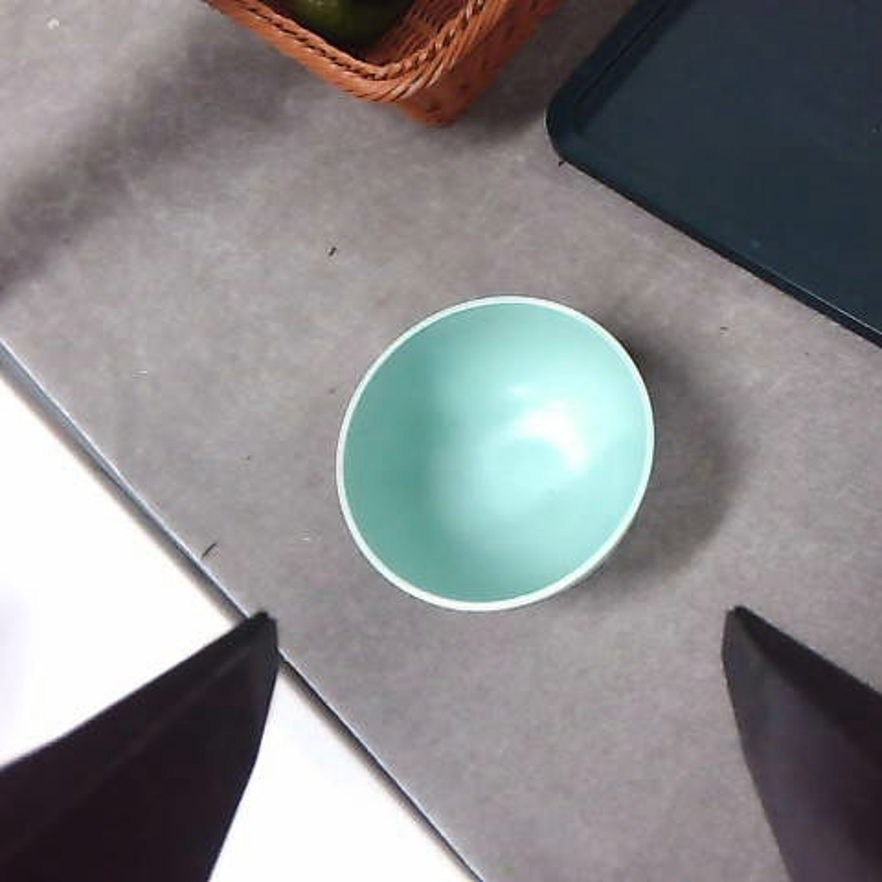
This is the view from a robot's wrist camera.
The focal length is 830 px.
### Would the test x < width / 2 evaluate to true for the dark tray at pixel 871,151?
no

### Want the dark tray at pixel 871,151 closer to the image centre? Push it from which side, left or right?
right

